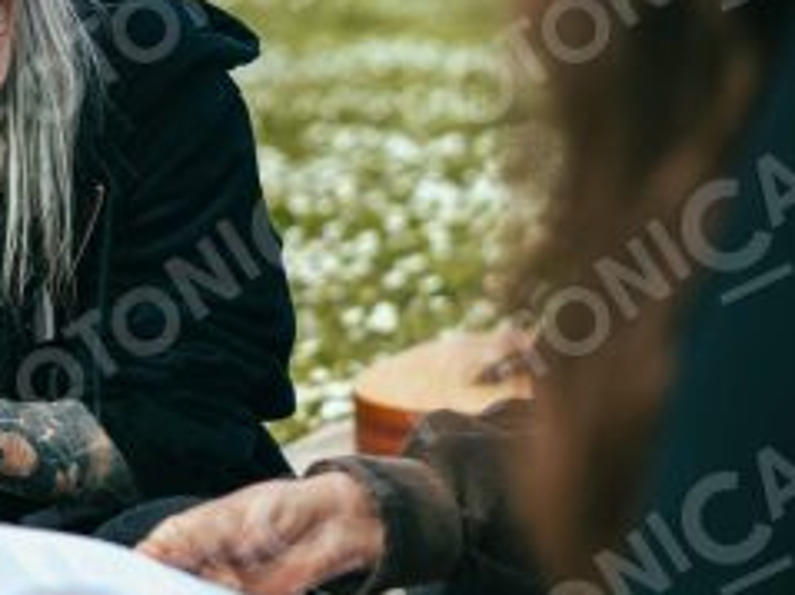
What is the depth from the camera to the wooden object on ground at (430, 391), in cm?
433.6
